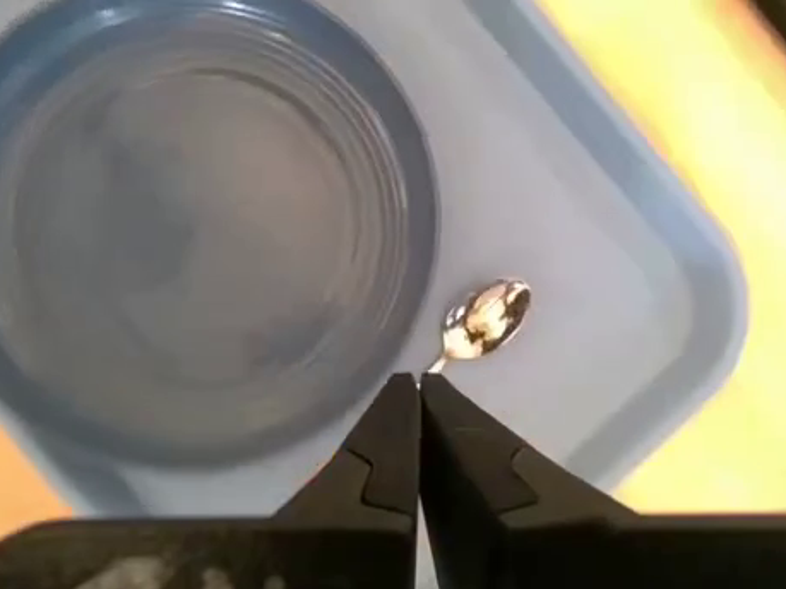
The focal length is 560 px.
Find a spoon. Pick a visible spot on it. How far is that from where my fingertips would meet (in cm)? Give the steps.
Where the fingertips would meet: pixel (425, 403), depth ~ 10.9 cm
Spoon: pixel (482, 324), depth ~ 30.1 cm
Ahead = object depth - fingertip depth = 30.1 - 10.9 = 19.2 cm
Right of the fingertips ~ 4.9 cm
Down from the fingertips ~ -1.0 cm
Total distance = sqrt(ahead**2 + right**2 + down**2) = sqrt(19.2**2 + 4.9**2 + (-1.0)**2) = 19.8 cm
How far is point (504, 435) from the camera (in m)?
0.080
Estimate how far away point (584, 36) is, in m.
0.313
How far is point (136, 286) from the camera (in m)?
0.293
